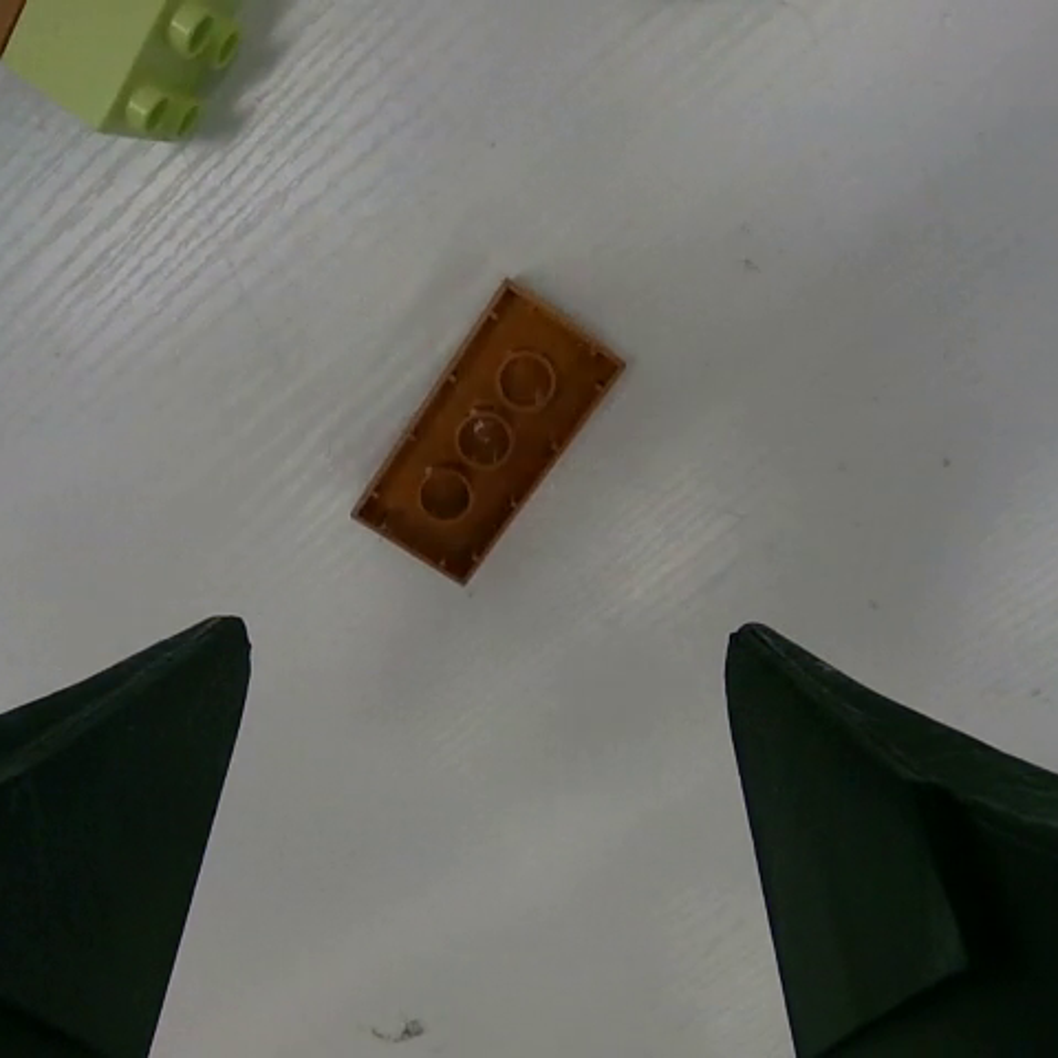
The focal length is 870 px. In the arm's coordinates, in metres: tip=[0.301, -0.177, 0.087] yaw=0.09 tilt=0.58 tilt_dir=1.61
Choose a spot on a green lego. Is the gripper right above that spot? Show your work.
Green lego: pixel (126, 65)
Spot straight below the gripper: (482, 538)
Gap right in the image ≈ -0.060 m
Gap up in the image ≈ 0.096 m
Image right, in the arm's axes = (cos(yaw), sin(yaw)) = (cos(0.09), sin(0.09)) = (0.996, 0.090)
Image up, in the arm's axes = (-sin(yaw), cos(yaw)) = (-0.090, 0.996)
Move = gap right * image right + gap up * image up = -0.060 * (0.996, 0.090) + 0.096 * (-0.090, 0.996) = (-0.068, 0.090) m
Target = tip + move = (0.301, -0.177) + (-0.068, 0.090) = (0.233, -0.087) m
Distance to move = sqrt((-0.068)^2 + 0.090^2) = 0.113 m
Lined up (within 0.02 m)? 0.113 >= 0.02, so no
